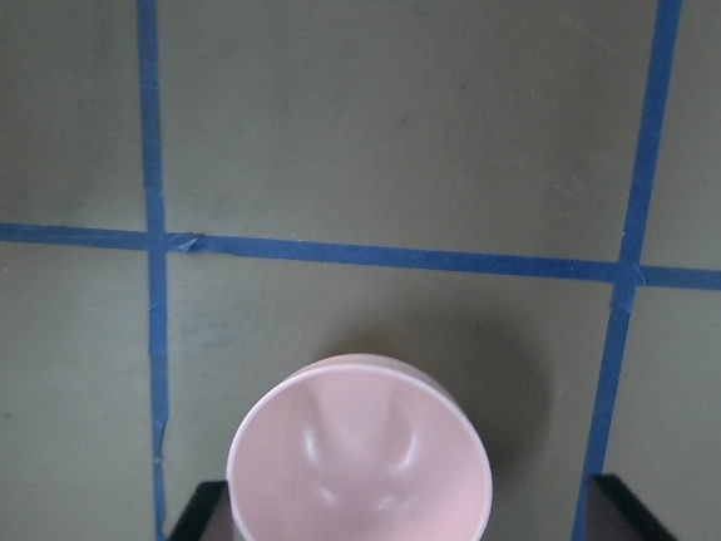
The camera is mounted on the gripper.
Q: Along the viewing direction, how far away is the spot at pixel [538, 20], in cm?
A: approximately 26cm
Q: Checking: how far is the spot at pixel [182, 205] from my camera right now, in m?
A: approximately 0.30m
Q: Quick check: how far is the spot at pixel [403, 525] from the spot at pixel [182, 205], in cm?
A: approximately 20cm
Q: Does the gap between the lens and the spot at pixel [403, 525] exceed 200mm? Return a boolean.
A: true
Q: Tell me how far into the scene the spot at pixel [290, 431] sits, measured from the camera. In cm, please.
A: approximately 30cm
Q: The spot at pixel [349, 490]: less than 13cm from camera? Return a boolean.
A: false
